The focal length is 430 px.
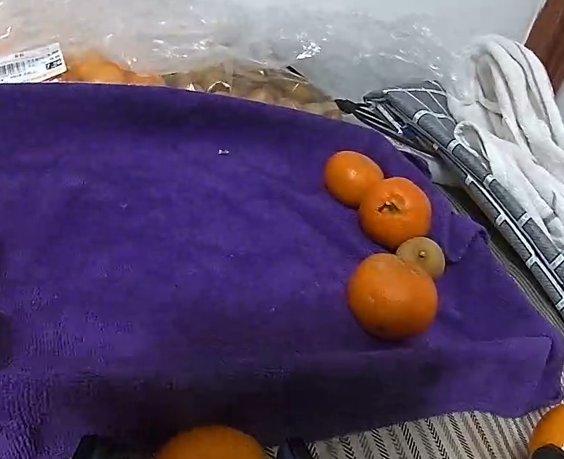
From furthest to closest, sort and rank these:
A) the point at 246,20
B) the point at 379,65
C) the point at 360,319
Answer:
the point at 379,65
the point at 246,20
the point at 360,319

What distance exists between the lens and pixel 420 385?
143 millimetres

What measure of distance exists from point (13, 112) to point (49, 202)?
75mm

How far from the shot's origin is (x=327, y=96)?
1.333 ft

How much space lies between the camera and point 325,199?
273 millimetres

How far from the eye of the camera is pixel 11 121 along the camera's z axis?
0.207 m

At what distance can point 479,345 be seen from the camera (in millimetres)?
156

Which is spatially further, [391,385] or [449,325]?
[449,325]

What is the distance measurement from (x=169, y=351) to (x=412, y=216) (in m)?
0.155

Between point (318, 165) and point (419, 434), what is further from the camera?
point (318, 165)

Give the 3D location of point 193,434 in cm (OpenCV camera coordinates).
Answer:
(-2.2, 5.1, 9.9)

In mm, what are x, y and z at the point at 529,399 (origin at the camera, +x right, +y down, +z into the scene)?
(136, 77, 190)

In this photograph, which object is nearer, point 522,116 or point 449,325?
point 449,325

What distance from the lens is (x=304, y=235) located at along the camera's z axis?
0.750 feet

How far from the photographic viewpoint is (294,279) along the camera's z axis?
0.197 metres

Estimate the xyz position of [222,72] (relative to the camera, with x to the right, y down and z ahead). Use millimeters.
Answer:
(-42, -128, 333)

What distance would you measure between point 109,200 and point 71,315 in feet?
0.247

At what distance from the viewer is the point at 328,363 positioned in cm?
11.7

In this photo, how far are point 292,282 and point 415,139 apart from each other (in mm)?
262

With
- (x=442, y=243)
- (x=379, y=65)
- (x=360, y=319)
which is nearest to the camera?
(x=360, y=319)

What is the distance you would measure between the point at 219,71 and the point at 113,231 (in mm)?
200

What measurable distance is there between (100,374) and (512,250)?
37.7 centimetres

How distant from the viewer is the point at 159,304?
157mm
